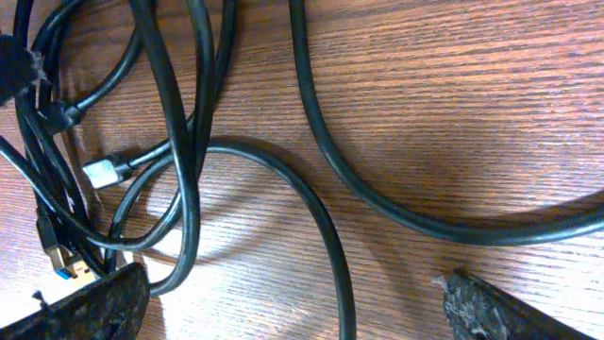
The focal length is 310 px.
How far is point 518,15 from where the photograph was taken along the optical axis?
90 mm

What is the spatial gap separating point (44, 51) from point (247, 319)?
0.599 ft

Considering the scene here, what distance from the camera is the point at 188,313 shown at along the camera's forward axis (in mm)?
147

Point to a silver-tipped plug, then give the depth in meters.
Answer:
[102, 172], 0.156 meters

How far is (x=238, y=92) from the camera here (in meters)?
0.13

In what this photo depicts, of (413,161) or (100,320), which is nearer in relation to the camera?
(100,320)

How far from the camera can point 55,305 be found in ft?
0.21

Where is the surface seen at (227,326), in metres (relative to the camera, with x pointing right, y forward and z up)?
(-0.032, 0.138, -0.071)

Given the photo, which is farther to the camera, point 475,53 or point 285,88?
point 285,88

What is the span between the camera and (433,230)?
0.328 ft

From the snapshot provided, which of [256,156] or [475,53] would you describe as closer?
[475,53]

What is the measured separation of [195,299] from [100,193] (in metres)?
0.08

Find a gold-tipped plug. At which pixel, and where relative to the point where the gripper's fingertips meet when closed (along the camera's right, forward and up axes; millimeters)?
[58, 260], offset (-127, 65, -13)

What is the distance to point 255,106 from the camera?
0.415 ft

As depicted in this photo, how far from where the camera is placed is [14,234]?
0.21 metres

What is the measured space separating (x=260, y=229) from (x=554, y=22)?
0.12 metres

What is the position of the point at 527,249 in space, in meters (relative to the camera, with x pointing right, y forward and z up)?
(0.069, 0.092, -0.024)

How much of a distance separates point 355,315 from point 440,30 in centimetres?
10.3

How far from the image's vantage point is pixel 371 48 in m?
0.11
